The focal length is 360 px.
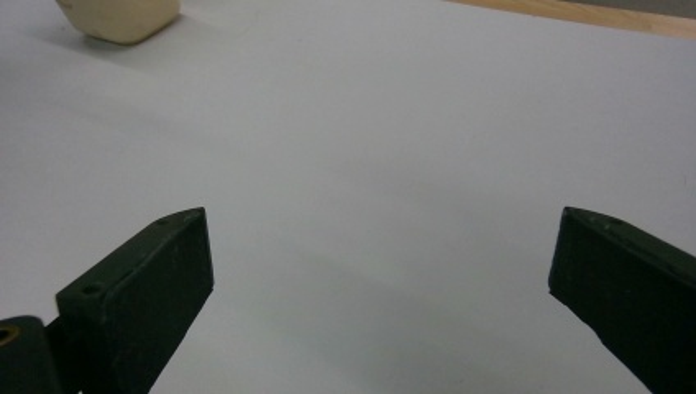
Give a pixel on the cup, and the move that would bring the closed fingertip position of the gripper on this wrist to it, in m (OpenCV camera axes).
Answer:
[123, 17], offset (-0.200, -0.160, 0.190)

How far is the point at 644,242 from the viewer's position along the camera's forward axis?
72 mm

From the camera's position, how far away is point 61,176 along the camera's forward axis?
0.222 m

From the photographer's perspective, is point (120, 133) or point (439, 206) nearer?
point (439, 206)

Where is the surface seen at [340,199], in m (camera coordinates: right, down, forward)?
(-0.004, 0.002, 0.200)

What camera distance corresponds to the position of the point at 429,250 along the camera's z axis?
17.6cm

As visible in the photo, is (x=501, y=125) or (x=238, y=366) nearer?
(x=238, y=366)

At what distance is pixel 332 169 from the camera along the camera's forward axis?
215 millimetres

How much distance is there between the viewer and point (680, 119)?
0.228 metres

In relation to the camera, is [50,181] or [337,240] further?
[50,181]

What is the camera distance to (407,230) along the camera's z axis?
0.605ft

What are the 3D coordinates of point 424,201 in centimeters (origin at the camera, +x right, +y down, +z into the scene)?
(4.2, 0.2, 19.6)

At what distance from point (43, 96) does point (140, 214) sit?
0.571ft

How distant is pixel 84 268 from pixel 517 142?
25.3 centimetres

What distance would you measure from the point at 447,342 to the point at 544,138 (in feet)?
0.483

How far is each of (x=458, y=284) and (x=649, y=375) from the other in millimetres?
96

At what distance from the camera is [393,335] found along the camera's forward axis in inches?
5.95

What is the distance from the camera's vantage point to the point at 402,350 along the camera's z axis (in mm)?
147
